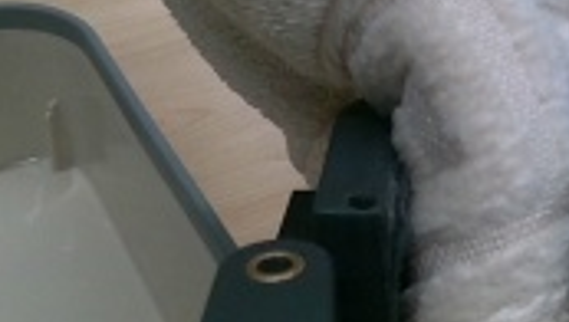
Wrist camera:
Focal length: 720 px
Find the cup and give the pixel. No cup in view, so I can't say.
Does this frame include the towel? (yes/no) Yes.
